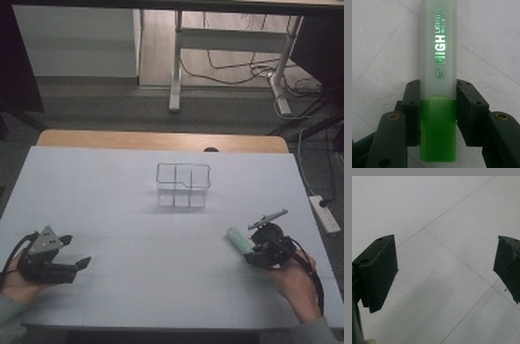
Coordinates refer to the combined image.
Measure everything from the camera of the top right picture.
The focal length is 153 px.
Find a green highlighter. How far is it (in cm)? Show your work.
Position in the image: (438, 87)
Edges: (420, 81), (455, 81)
Apparent size = 455 - 420 = 35 px
True size ≈ 2.1 cm
Distance from the camera = focal length * true size / apparent size = 153 * 2.1 / 35 = 9.2 cm
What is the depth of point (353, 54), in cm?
12.2
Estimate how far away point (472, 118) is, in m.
0.072
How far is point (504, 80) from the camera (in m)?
0.124
